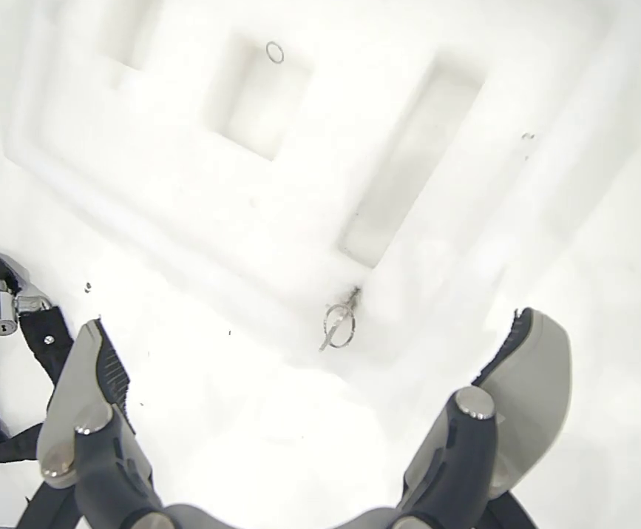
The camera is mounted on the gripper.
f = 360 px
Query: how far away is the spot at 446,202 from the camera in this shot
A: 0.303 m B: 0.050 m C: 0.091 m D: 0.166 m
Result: D
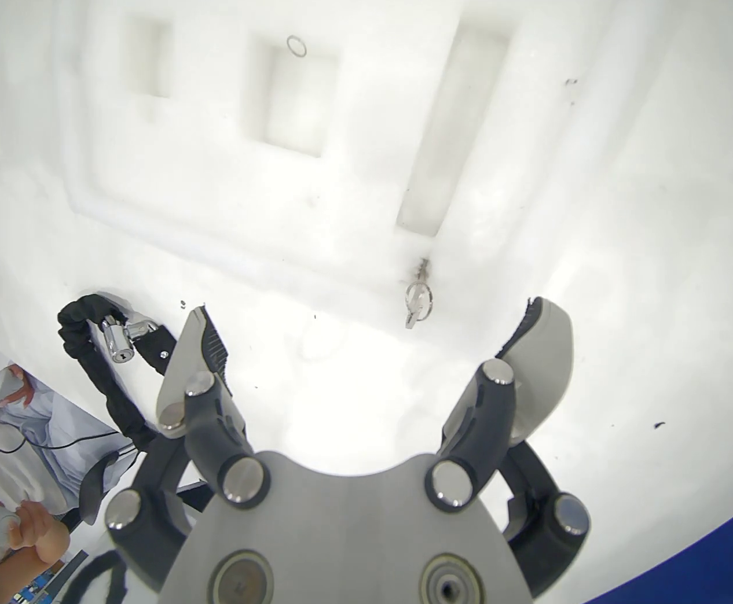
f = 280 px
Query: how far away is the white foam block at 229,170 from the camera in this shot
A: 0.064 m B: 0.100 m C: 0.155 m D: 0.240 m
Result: C
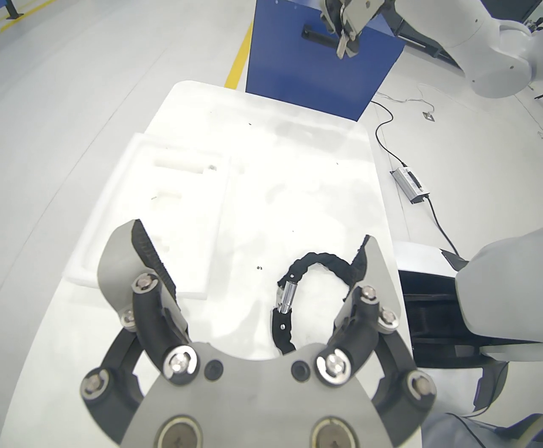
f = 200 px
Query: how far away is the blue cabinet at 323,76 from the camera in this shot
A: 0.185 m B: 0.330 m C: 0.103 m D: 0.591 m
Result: D
